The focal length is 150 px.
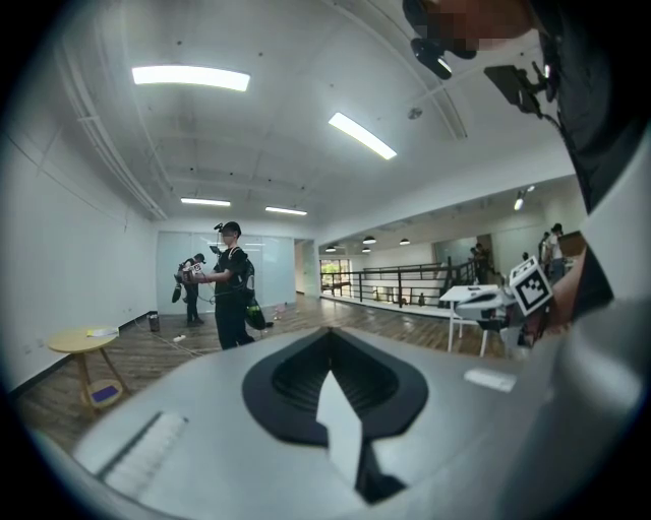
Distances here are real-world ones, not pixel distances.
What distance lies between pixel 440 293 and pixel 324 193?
13.544 feet

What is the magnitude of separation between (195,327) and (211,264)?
1.834m

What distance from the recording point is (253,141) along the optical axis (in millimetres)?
2347

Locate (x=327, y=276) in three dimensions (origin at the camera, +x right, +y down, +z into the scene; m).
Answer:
(0.025, 0.731, 5.319)

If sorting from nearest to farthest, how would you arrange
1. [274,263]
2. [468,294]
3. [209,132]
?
1. [468,294]
2. [209,132]
3. [274,263]

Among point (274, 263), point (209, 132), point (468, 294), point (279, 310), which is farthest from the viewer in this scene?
point (274, 263)

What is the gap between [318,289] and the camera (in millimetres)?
5233

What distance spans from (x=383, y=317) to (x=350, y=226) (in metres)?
2.534

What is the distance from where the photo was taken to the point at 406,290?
3635 mm

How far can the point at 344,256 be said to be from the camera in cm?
522.9

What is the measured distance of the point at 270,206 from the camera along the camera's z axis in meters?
3.667

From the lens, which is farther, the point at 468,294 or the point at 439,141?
the point at 439,141

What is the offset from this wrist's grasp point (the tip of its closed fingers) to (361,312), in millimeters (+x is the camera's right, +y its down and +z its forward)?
(815, 1268, 3313)

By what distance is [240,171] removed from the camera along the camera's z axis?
3121mm

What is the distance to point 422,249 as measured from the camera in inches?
162.92

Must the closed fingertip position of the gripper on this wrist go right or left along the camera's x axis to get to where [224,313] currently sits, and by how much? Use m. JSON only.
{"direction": "left", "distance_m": 0.919}

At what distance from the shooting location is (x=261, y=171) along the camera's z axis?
129.17 inches

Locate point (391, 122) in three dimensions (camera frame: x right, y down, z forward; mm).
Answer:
(1098, -2272, 2012)

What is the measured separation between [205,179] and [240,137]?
1499 millimetres

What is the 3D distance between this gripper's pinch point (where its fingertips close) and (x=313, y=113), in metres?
2.959

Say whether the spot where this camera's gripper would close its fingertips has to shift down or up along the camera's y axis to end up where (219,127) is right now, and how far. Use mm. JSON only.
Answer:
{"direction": "up", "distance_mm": 2224}

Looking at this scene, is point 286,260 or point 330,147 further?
point 286,260

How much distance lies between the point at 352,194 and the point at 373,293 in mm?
2847

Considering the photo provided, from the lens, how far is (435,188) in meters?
2.399

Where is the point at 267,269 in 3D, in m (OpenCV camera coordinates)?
(-1.793, 0.419, 4.477)

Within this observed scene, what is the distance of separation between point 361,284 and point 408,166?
3208 mm
